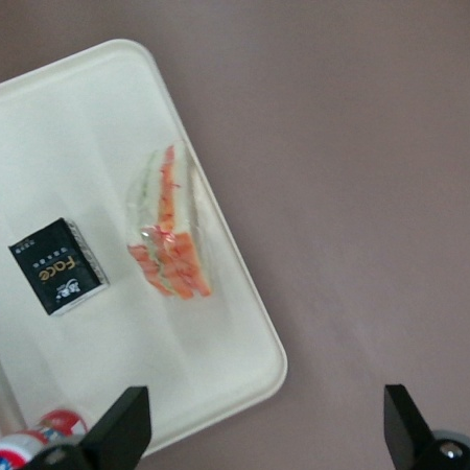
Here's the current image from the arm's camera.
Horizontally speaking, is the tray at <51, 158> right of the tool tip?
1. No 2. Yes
1
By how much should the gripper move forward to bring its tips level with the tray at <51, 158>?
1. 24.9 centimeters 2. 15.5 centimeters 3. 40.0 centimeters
1
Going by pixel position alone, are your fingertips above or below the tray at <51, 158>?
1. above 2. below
2
